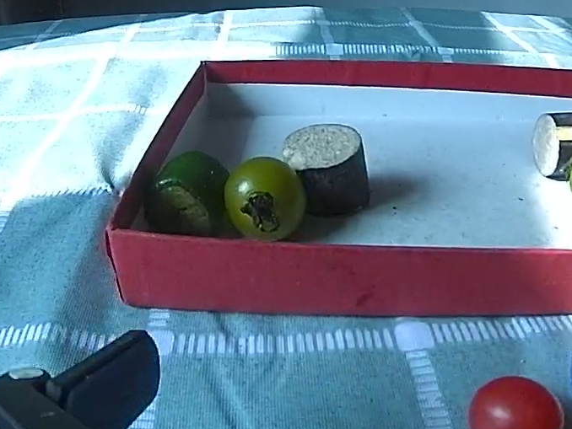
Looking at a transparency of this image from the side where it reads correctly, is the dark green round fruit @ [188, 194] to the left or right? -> Left
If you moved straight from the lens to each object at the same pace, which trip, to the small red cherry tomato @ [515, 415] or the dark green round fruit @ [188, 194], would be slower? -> The dark green round fruit
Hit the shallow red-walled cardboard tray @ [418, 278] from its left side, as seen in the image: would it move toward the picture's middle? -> No
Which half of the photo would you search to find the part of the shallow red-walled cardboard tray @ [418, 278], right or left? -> Right
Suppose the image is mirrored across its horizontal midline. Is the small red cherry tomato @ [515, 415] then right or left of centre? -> Right
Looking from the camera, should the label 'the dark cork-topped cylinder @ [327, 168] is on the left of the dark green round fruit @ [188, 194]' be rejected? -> Yes
